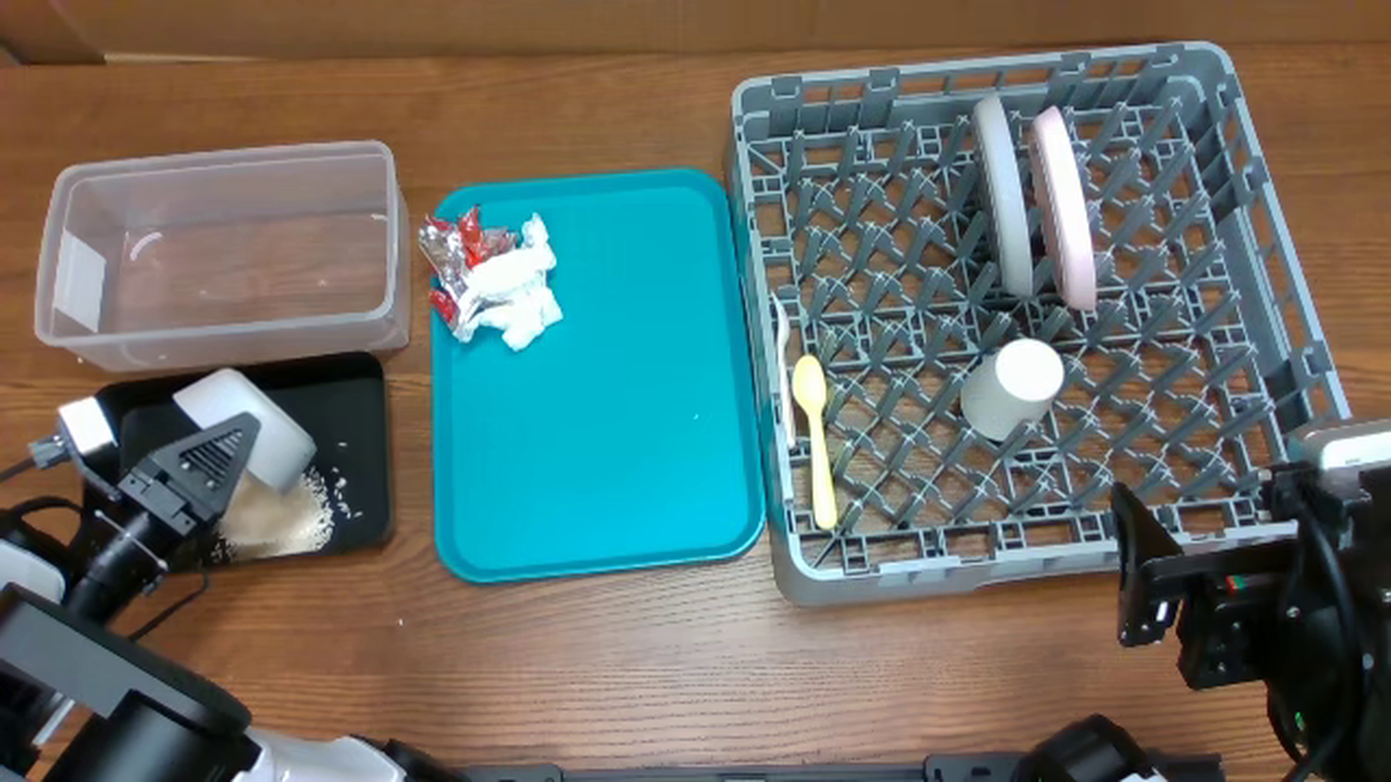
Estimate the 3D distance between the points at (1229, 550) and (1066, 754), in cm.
31.5
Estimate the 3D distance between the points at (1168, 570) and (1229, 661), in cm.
5.5
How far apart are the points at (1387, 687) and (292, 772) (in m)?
0.512
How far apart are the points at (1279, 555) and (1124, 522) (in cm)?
7.2
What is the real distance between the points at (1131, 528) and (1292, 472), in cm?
11.5
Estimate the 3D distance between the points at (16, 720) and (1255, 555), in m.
0.567
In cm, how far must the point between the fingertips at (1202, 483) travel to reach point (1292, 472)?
4.5
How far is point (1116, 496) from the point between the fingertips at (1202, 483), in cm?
5.1
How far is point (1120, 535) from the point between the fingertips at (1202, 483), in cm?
5.6
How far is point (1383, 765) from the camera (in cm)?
34.5
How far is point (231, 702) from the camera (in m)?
0.489
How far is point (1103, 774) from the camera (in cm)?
67.3
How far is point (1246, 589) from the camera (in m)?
0.424
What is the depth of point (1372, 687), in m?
0.336
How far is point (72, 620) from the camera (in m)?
0.451
